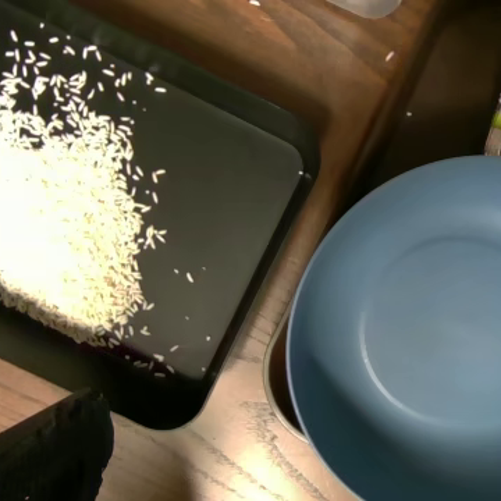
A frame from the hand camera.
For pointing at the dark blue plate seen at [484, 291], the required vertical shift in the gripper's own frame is down.
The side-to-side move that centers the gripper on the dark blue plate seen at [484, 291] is 4.0 inches to the right.
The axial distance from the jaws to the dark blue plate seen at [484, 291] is 6.6 inches.
